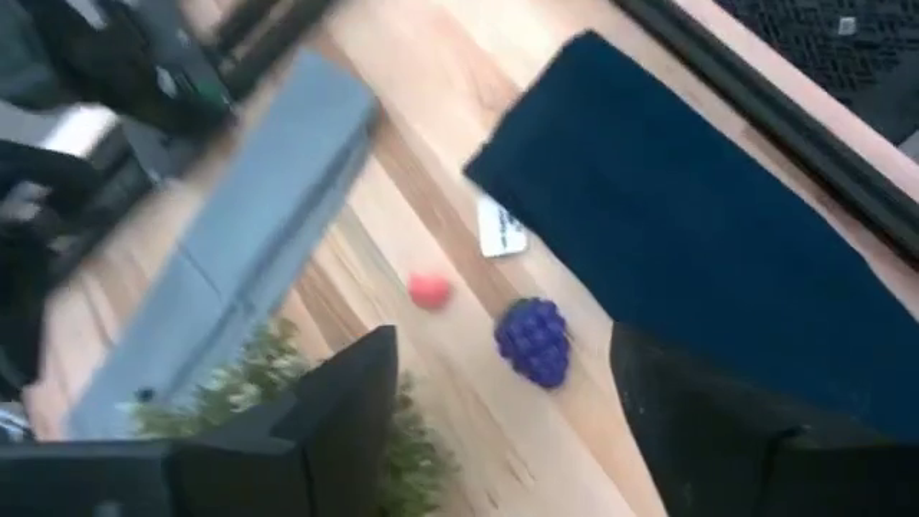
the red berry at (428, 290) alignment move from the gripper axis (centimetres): left by 3.6, then down by 9.1
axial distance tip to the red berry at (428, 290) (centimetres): 23.2
